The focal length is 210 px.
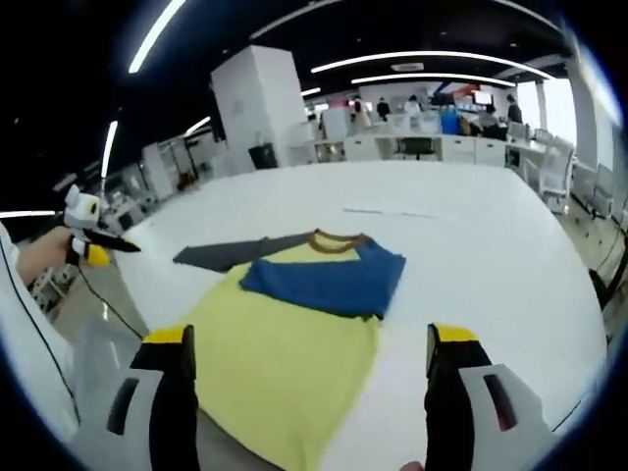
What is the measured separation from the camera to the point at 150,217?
1.380 meters

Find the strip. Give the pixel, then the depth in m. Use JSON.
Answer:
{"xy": [363, 210], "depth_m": 0.582}

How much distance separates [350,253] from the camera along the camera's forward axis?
1.382 feet

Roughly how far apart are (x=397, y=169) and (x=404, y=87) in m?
7.127

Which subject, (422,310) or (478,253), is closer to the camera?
(422,310)

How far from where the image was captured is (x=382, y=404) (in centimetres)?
16.9

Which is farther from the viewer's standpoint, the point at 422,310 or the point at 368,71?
the point at 368,71

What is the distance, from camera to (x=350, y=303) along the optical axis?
30.8 centimetres

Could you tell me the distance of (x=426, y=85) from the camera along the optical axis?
4.888 m

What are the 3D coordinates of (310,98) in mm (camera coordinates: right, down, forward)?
(10, -4721, 6040)

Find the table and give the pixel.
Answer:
(492, 255)

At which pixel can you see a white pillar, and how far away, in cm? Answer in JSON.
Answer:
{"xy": [255, 108], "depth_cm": 259.6}

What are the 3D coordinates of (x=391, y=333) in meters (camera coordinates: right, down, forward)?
(0.112, 0.135, 0.252)

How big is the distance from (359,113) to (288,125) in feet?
6.955

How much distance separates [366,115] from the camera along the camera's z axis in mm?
4033

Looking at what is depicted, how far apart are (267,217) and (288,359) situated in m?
0.518

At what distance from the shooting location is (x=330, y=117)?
2.291 metres

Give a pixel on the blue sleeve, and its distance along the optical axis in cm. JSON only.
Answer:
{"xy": [324, 284], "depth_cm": 36.3}

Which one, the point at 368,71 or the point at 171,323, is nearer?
the point at 171,323

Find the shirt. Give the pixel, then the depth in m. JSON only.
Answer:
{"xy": [286, 359], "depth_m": 0.252}

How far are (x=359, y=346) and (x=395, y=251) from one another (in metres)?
0.222

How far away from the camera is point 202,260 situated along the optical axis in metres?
0.543
